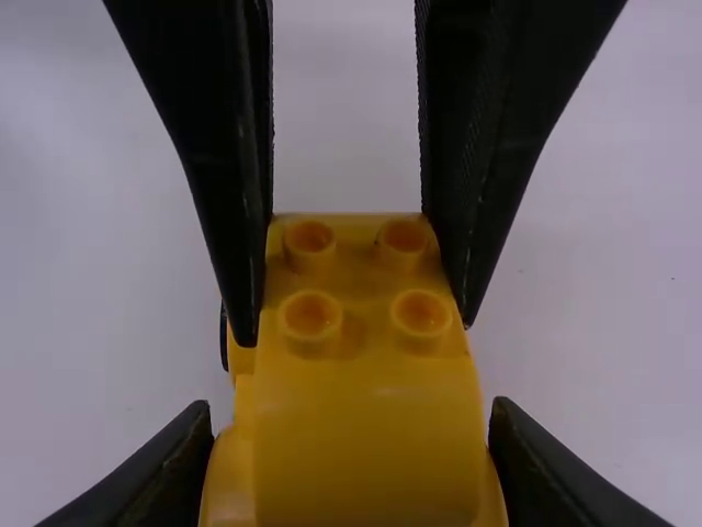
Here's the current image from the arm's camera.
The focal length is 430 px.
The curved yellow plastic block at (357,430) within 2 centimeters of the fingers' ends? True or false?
false
